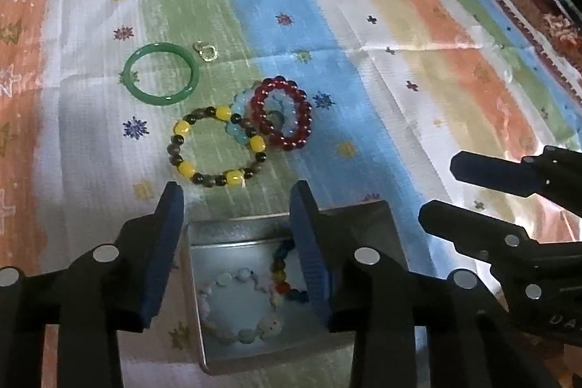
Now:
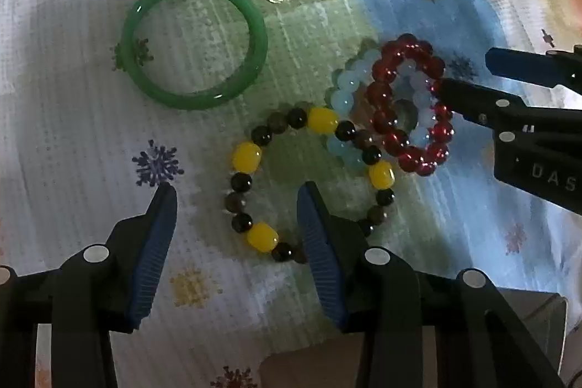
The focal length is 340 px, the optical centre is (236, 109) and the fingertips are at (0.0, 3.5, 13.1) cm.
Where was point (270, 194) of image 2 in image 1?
[193, 149]
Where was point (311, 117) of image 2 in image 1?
[218, 111]
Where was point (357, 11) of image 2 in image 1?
[253, 66]
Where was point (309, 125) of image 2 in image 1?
[217, 115]
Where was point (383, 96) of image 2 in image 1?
[259, 103]
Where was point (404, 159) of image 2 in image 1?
[271, 137]
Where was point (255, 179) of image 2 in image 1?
[186, 140]
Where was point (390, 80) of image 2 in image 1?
[265, 96]
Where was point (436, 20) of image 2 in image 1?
[306, 72]
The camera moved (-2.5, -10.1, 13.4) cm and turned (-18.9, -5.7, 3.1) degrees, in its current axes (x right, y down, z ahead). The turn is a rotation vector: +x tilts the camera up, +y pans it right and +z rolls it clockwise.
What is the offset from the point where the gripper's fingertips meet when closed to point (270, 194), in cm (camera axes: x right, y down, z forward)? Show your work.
In image 1: (193, 149)
Lens distortion: small
With the camera's turn undone = (193, 149) rotated by (18.9, 5.7, -3.1) degrees = (226, 37)
Shift in y = 37 − 194 = -157 px
Pixels from centre = 37 − 109 = -72 px
Depth = (focal length × move down − pixels from centre × move ahead) ÷ shift = (340 × (-10.1) − (-72) × 13.4) ÷ (-157) = (-3434 − (-964.8)) ÷ (-157) = -2469.2 ÷ (-157) = 15.7 cm
Right of the camera = (x − centre x) × depth ÷ focal length = (270 − 236) × 15.7 ÷ 340 = 1.6 cm
Down from the camera = (y − centre y) × depth ÷ focal length = (194 − 109) × 15.7 ÷ 340 = 3.9 cm
From the fingertips = (right, down, depth) − fingertips = (1.6, 3.9, 15.7) − (0.0, 3.5, 13.1) = (1.6, 0.4, 2.6) cm
If I closed now, would that point be between the fingertips? no
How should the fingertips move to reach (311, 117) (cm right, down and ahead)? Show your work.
In image 1: (218, 111)
Lens distortion: small
With the camera's turn undone = (218, 111) rotated by (18.9, 5.7, -3.1) degrees = (249, -5)
Shift in y = -5 − 117 = -122 px
Pixels from centre = -5 − 109 = -114 px
Depth = (focal length × move down − pixels from centre × move ahead) ÷ shift = (340 × (-10.1) − (-114) × 13.4) ÷ (-122) = (-3434 − (-1527.6)) ÷ (-122) = -1906.4 ÷ (-122) = 15.6 cm
Right of the camera = (x − centre x) × depth ÷ focal length = (311 − 236) × 15.6 ÷ 340 = 3.4 cm
Down from the camera = (y − centre y) × depth ÷ focal length = (117 − 109) × 15.6 ÷ 340 = 0.4 cm
From the fingertips = (right, down, depth) − fingertips = (3.4, 0.4, 15.6) − (0.0, 3.5, 13.1) = (3.4, -3.1, 2.5) cm
If I closed now, would that point be between the fingertips? no
